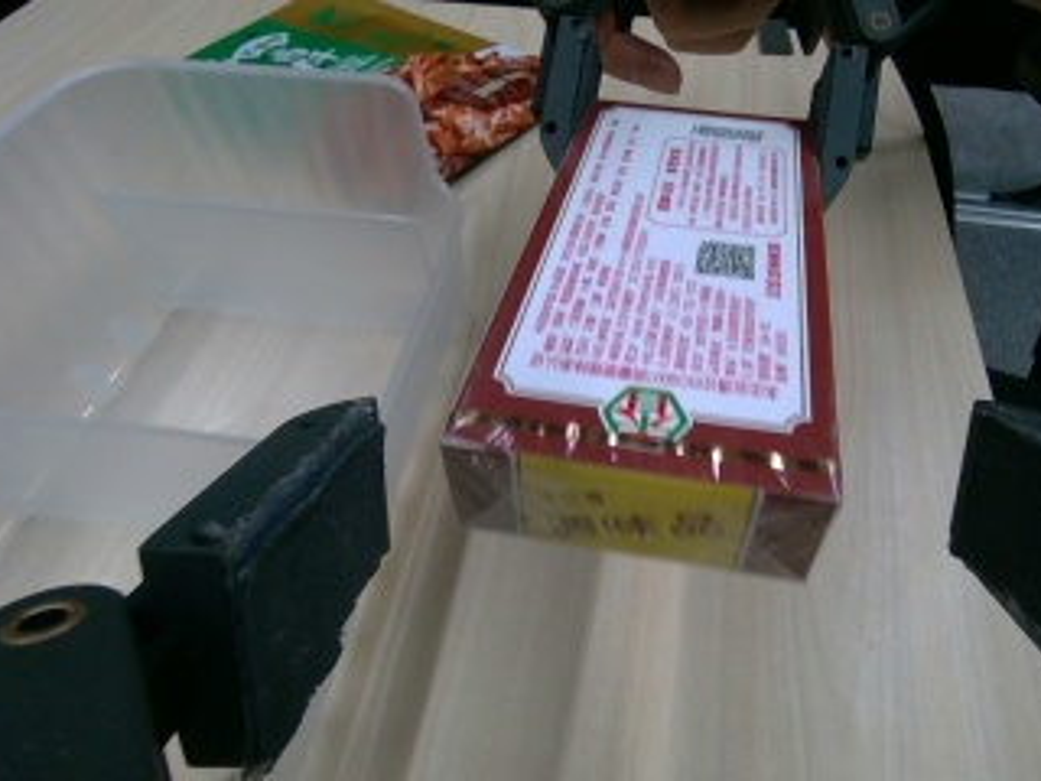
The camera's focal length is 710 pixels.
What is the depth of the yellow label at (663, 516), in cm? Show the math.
Physical span ≈ 3.7 cm
Edge pixels: (522, 494), (747, 529)
Apparent span = √((747 − 522)² + (529 − 494)²) = 228 px
Distance = focal length × physical span / apparent span = 710 × 3.7 / 228 = 11.5 cm
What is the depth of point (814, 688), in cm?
21.6
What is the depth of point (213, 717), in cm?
6.5
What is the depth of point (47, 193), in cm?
24.4
